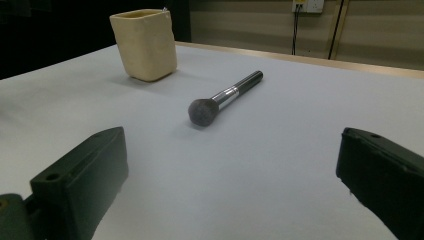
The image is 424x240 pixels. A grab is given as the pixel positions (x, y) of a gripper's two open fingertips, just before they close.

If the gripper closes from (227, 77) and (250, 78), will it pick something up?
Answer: No

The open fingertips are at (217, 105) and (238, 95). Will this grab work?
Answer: No

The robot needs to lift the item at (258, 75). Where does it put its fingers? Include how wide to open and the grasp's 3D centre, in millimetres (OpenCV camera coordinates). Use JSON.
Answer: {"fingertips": [[222, 88], [251, 101]], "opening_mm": 60, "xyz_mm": [36, -36, 320]}

